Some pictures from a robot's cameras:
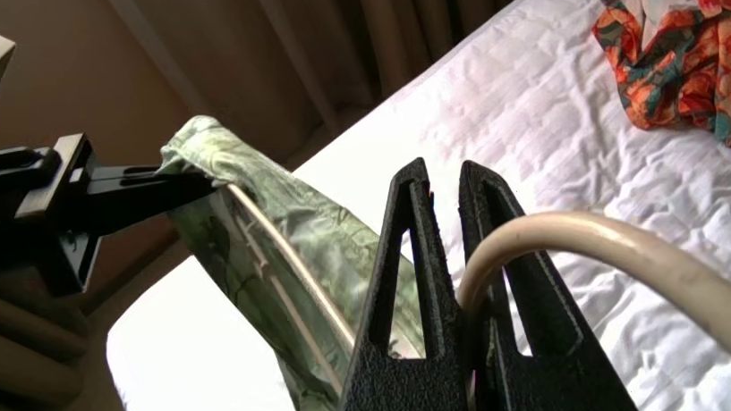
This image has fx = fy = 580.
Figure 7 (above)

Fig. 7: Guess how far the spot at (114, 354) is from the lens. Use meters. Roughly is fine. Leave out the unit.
1.0

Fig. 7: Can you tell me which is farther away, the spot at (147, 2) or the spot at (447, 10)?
spot at (447, 10)

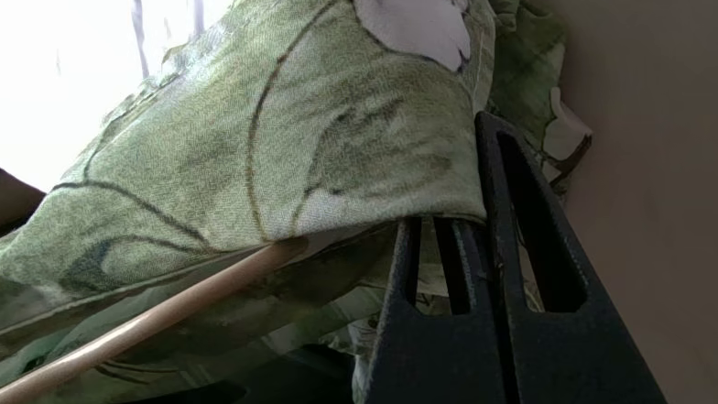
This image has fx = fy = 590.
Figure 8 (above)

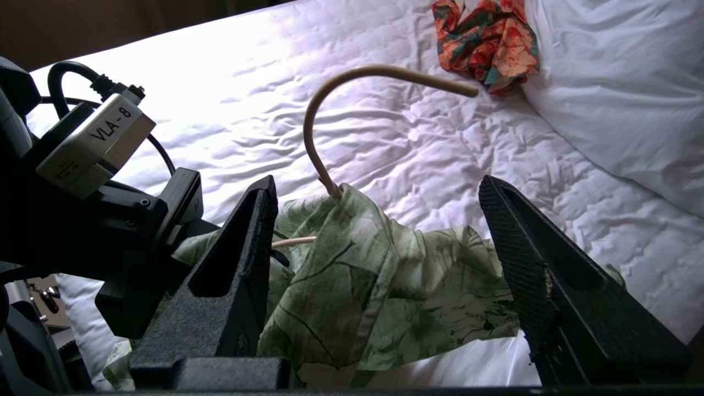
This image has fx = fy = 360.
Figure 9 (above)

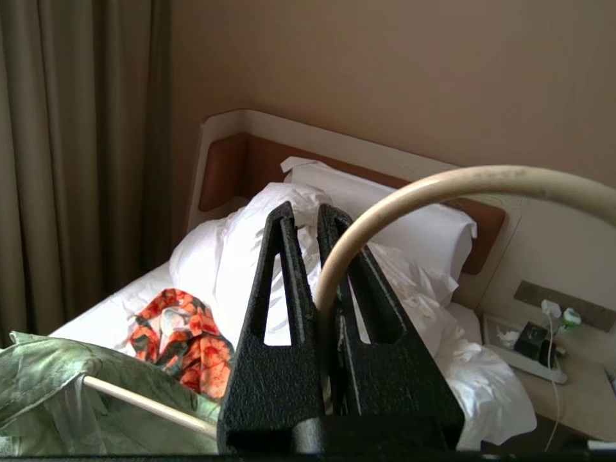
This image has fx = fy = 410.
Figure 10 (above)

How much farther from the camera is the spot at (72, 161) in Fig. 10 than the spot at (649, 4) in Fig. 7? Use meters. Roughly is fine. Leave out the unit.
0.8

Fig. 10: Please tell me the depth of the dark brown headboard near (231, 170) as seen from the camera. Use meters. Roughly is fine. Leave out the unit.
1.8

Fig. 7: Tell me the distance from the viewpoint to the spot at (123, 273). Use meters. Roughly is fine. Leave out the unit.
1.9

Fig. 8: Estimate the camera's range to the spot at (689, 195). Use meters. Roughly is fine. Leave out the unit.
0.3

